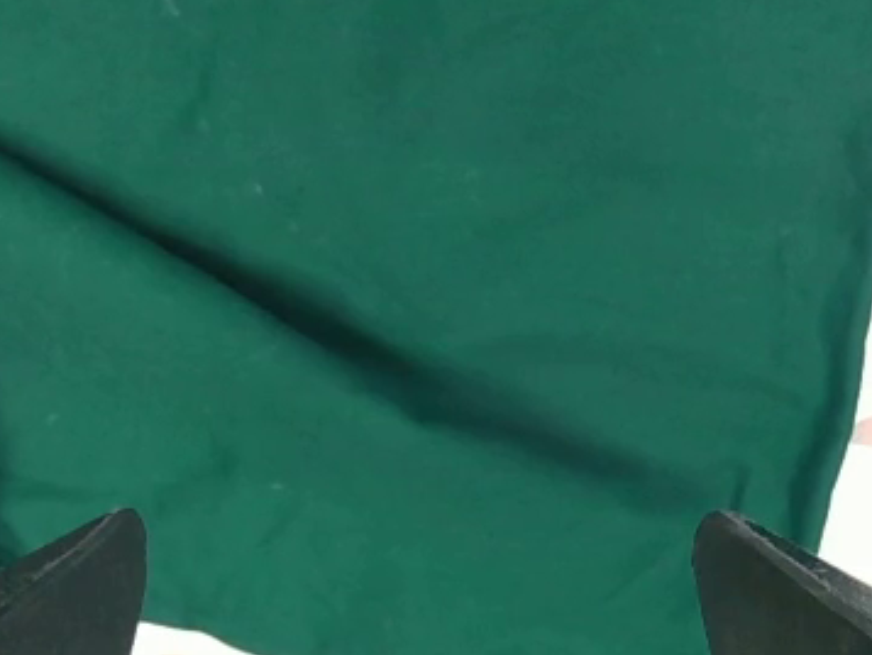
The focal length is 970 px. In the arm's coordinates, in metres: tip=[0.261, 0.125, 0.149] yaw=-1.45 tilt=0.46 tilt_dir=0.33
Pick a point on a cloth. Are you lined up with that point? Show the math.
Cloth: pixel (372, 199)
Going straight down, the gripper lands at: (473, 277)
Error right in the picture: about -0.028 m
Error up in the picture: about 0.023 m
Picture right, in the arm's axes = (cos(yaw), sin(yaw)) = (cos(-1.45), sin(-1.45)) = (0.121, -0.993)
Picture up, in the arm's axes = (-sin(yaw), cos(yaw)) = (0.993, 0.121)
Move = error right * picture right + error up * picture up = -0.028 * (0.121, -0.993) + 0.023 * (0.993, 0.121) = (0.019, 0.031) m
Target = tip + move = (0.261, 0.125) + (0.019, 0.031) = (0.280, 0.156) m
Distance to move = sqrt(0.019^2 + 0.031^2) = 0.036 m
Lined up (within 0.02 m)? 0.036 >= 0.02, so no
